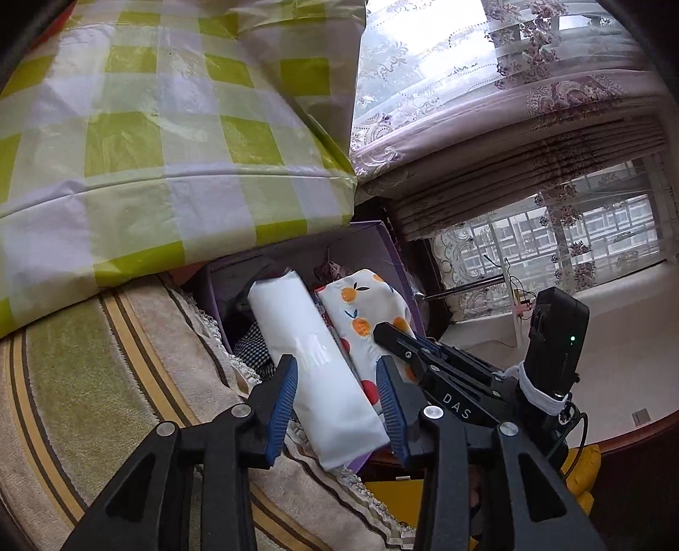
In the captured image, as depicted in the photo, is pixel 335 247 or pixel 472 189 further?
pixel 472 189

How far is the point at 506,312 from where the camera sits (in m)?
1.588

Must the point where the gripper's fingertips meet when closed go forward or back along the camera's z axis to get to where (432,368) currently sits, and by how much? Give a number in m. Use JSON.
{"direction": "forward", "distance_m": 0.029}

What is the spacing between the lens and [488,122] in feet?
2.376

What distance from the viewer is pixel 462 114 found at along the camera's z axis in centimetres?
77.6

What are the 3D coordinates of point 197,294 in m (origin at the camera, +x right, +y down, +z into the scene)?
(-0.095, 0.001, 0.163)

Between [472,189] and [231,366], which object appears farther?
[472,189]

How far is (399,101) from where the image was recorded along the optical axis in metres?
0.852

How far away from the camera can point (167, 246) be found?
121 mm

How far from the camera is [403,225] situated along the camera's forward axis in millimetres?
1716

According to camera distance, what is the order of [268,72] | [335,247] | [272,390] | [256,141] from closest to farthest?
[272,390] → [256,141] → [268,72] → [335,247]

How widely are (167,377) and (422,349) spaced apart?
0.164m

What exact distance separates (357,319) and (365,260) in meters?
0.228

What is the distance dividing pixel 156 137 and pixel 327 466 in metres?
0.230

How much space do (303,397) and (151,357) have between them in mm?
93

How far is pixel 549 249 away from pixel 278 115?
1919 mm

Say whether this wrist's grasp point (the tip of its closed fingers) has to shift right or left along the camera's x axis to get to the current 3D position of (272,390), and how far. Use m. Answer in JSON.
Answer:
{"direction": "left", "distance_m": 0.022}

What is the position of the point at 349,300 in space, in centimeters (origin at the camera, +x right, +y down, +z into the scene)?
(1.3, 0.7, 23.9)

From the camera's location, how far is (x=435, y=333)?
185.1 centimetres

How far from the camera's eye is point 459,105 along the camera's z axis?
803 mm

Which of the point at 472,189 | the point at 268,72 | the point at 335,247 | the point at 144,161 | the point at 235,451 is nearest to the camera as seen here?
the point at 235,451

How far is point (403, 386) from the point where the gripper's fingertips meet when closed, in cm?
4.6

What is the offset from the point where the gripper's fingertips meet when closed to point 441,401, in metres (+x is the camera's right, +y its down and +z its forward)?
(0.065, 0.032, 0.011)

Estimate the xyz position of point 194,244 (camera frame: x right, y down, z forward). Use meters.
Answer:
(-0.081, -0.027, 0.134)

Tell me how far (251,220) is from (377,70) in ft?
2.654

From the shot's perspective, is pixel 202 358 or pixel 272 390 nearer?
pixel 272 390

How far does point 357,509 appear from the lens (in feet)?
0.368
